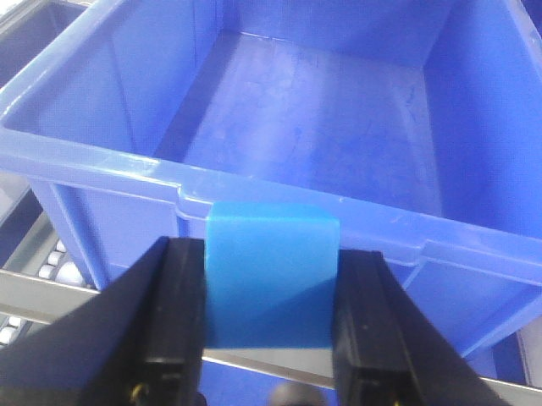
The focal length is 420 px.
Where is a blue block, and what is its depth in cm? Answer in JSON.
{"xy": [269, 253], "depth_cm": 10.2}
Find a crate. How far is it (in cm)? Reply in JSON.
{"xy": [390, 114], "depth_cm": 54.2}
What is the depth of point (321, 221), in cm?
10.0
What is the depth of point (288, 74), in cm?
57.8
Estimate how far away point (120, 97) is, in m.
0.349
